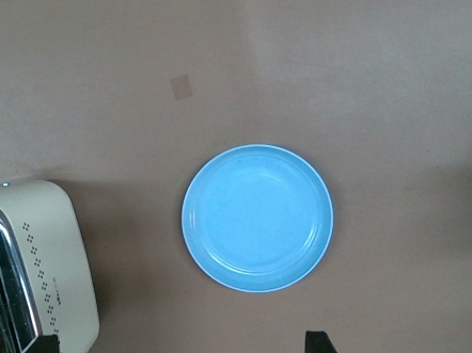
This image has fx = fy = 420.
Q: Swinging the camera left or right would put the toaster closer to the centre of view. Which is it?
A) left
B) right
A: A)
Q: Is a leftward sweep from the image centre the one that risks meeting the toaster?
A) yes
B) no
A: A)
